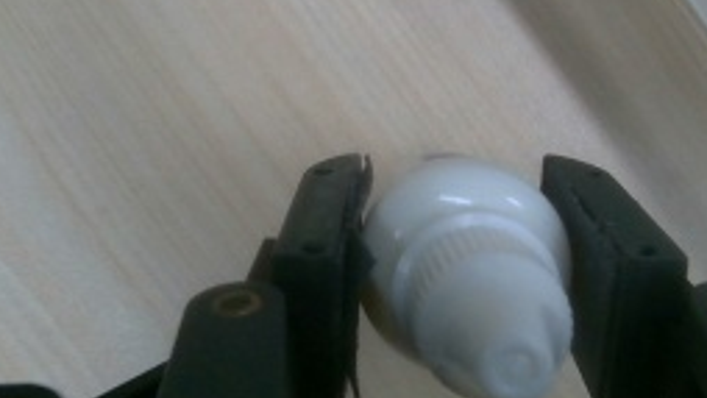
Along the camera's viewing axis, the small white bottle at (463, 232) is 77 mm out.
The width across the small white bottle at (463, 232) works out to 26 mm.
